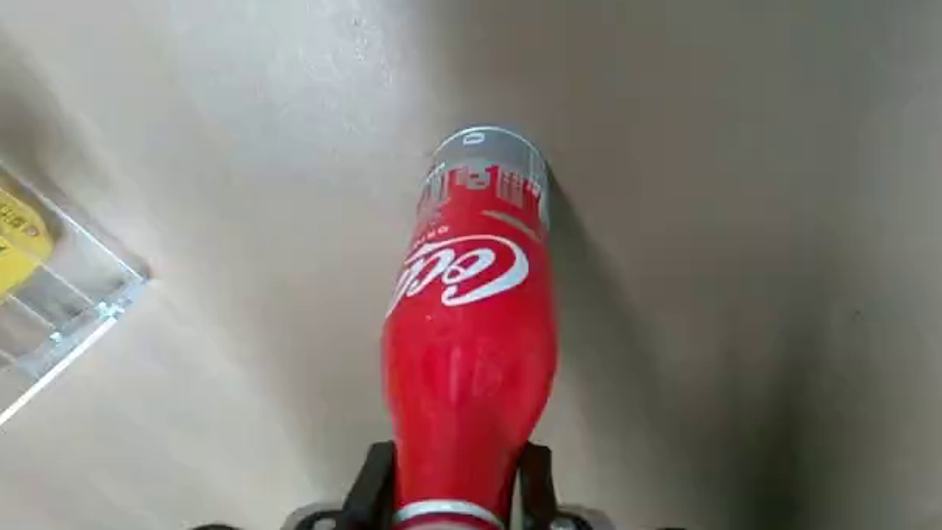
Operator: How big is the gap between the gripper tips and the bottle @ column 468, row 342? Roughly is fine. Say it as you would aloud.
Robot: Four centimetres
